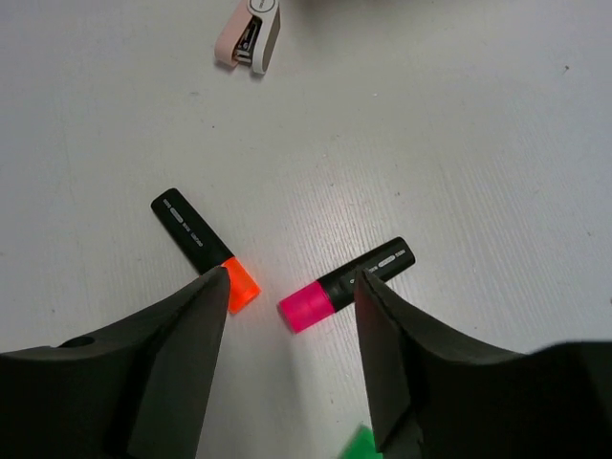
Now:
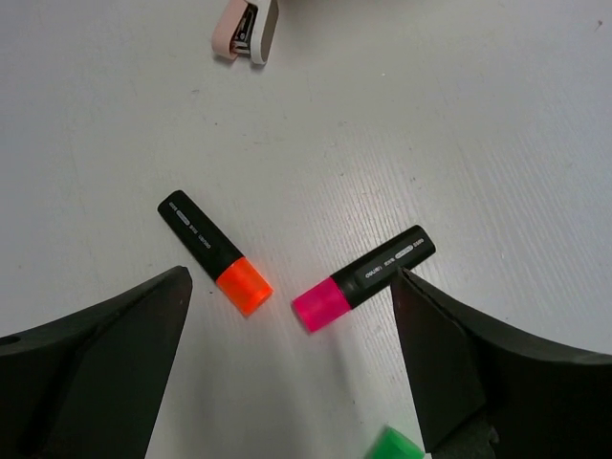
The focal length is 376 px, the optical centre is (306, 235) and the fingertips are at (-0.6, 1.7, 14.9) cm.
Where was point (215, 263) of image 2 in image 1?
[206, 261]
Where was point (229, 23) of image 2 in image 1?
[233, 32]
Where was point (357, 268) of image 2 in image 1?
[343, 274]
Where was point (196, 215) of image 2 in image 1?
[189, 214]
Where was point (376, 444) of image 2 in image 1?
[351, 442]
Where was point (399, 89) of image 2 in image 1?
[389, 109]
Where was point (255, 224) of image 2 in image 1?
[246, 226]
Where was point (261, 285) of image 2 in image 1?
[250, 285]
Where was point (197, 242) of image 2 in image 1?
[189, 240]
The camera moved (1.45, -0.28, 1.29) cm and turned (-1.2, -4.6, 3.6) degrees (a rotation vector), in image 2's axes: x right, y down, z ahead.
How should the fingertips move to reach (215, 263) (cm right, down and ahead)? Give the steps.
In image 1: (206, 261)
Lens distortion: small
Corrected for the turn = (206, 261) rotated by (1.2, 4.6, -3.6) degrees = (239, 258)
Disparity in x = 239 - 215 = 24 px
Pixels from centre = 239 - 306 = -67 px
Depth = (focal length · move right - pixels from centre · move ahead) / disparity = (376 · 1.45 - (-67) · 1.29) / 24 = (545.2 - (-86.43)) / 24 = 631.63 / 24 = 26.3 cm
Right of the camera = (x - centre x) · depth / focal length = (215 - 306) · 26.3 / 376 = -6.4 cm
Down from the camera = (y - centre y) · depth / focal length = (263 - 235) · 26.3 / 376 = 2.0 cm
Offset = (right, down, depth) - fingertips = (-6.4, 2.0, 26.3) - (-0.6, 1.7, 14.9) = (-5.8, 0.3, 11.4) cm
Would closing now pinch that exact spot? no
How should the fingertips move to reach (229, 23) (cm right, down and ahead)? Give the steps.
In image 1: (233, 32)
Lens distortion: small
Corrected for the turn = (233, 32) rotated by (1.2, 4.6, -3.6) degrees = (250, 29)
Disparity in x = 250 - 229 = 21 px
Pixels from centre = 250 - 306 = -56 px
Depth = (focal length · move right - pixels from centre · move ahead) / disparity = (376 · 1.45 - (-56) · 1.29) / 21 = (545.2 - (-72.24)) / 21 = 617.44 / 21 = 29.4 cm
Right of the camera ≈ -6.1 cm
Down from the camera ≈ -16.8 cm
Offset = (right, down, depth) - fingertips = (-6.1, -16.8, 29.4) - (-0.6, 1.7, 14.9) = (-5.5, -18.5, 14.5) cm
Would closing now pinch that exact spot? no
